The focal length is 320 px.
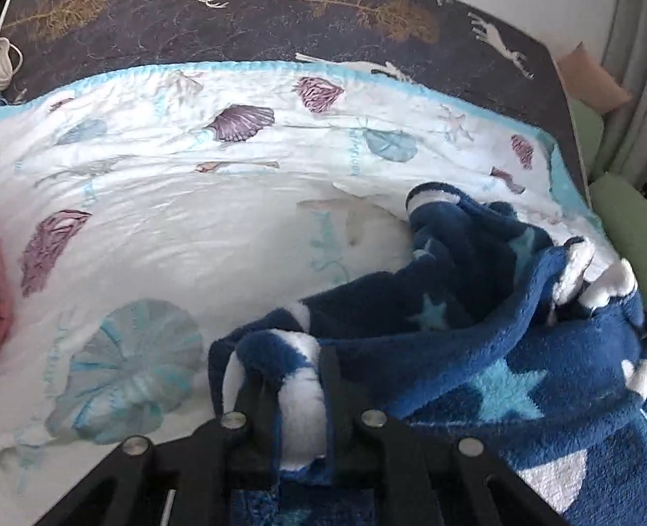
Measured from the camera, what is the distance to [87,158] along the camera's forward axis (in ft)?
1.439

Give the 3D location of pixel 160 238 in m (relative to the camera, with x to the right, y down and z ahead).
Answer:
(-0.131, -0.021, 0.235)

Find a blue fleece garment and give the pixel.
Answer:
(548,367)

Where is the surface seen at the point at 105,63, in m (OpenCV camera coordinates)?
(-0.533, -0.520, 0.544)

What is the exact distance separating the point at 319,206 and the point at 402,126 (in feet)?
1.234

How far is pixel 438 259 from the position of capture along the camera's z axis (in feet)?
0.653

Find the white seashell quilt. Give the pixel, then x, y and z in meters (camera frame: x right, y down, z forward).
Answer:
(191, 233), at (-0.106, -0.025, 0.241)

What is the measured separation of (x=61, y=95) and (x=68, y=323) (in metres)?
0.708

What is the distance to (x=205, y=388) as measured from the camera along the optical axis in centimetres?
14.4

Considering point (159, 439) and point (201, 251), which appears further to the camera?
point (201, 251)

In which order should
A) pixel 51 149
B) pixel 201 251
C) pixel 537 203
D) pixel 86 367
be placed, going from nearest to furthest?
pixel 86 367, pixel 201 251, pixel 51 149, pixel 537 203

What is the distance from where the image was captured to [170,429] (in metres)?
0.126

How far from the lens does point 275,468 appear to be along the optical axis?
0.063m

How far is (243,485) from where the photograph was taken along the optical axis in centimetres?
6.0

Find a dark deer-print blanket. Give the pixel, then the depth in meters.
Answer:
[263, 15], 0.641 meters

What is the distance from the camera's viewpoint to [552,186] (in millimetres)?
667

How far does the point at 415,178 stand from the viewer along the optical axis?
1.732 ft

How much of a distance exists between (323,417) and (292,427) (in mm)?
10

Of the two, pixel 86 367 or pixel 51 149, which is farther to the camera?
pixel 51 149

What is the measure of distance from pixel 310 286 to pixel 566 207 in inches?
32.18
